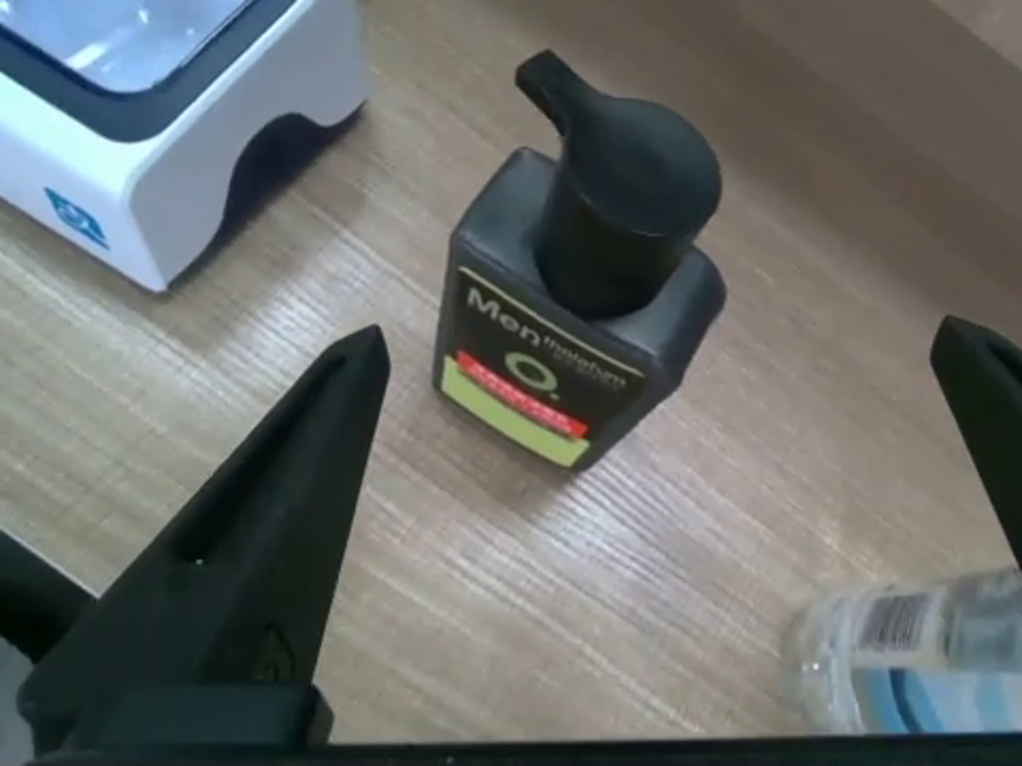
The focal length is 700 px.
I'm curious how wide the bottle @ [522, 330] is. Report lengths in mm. Around 61 mm.
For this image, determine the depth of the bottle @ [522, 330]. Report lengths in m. Around 0.175 m.
